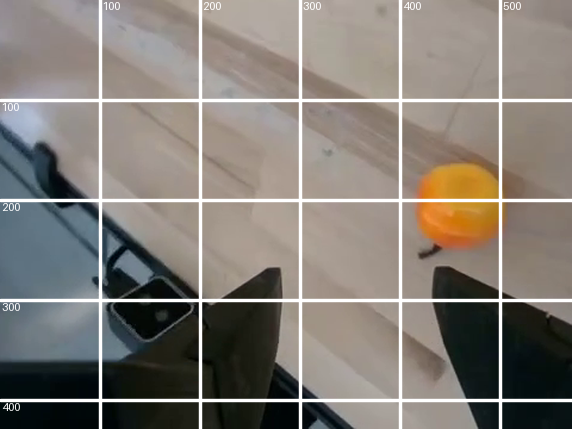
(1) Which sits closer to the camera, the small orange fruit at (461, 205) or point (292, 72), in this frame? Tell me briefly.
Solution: The small orange fruit at (461, 205) is closer to the camera.
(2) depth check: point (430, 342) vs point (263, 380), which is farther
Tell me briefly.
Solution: The more distant is point (430, 342).
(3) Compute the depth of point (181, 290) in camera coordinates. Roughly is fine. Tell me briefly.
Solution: The camera is 11 inches from point (181, 290).
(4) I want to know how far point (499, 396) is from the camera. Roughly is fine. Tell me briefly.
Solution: 3 inches or so.
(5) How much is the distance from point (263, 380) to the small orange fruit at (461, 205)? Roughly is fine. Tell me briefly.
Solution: Around 3 inches, point to point.
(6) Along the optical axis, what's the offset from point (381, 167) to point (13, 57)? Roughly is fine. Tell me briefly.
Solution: Roughly 7 inches farther from the camera.
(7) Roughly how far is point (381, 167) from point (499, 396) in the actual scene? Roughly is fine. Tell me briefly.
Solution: They're about 4 inches apart.
